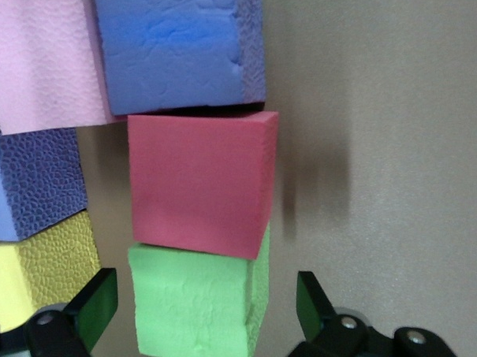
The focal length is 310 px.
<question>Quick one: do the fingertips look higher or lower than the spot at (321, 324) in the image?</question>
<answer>higher</answer>
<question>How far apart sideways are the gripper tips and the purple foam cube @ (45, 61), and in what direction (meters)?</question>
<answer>left by 0.068</answer>
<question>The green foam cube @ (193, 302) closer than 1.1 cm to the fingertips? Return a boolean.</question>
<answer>false</answer>
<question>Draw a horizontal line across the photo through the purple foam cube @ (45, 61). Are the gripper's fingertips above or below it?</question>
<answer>below</answer>
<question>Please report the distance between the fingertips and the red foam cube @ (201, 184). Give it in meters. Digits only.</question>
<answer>0.068</answer>
